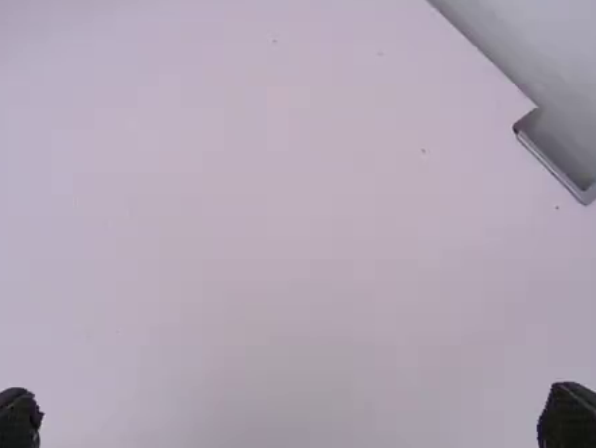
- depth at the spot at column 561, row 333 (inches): 11.1
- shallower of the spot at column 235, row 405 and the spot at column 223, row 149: spot at column 235, row 405
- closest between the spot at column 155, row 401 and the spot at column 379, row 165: spot at column 155, row 401
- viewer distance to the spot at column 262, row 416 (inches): 9.7
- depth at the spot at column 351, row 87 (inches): 12.8
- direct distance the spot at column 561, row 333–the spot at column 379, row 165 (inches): 5.3
